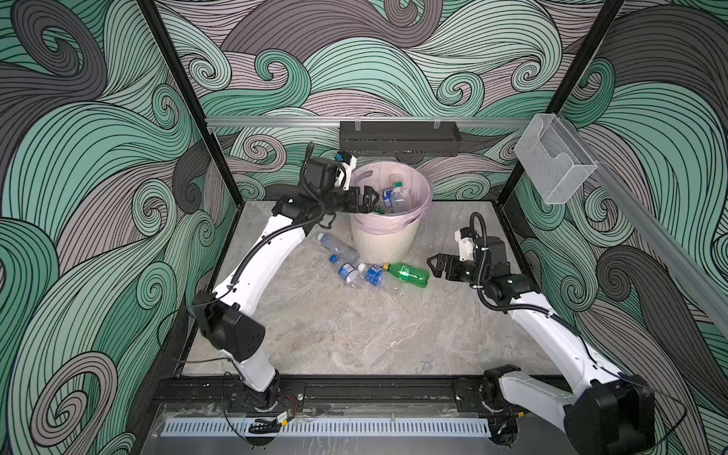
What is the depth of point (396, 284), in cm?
90.7
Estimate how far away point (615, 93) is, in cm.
72.8
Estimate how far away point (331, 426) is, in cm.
71.2
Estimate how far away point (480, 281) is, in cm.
61.5
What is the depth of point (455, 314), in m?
0.906
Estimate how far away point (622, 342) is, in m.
0.711
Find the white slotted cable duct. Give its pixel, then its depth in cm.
(335, 426), 71.1 cm
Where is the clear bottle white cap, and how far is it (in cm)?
(336, 247), 102.5 cm
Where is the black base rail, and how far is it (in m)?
(326, 396), 0.761 m
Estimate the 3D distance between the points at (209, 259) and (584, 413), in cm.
110.4
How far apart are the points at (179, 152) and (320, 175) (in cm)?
60.0
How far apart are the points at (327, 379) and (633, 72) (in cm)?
113.2
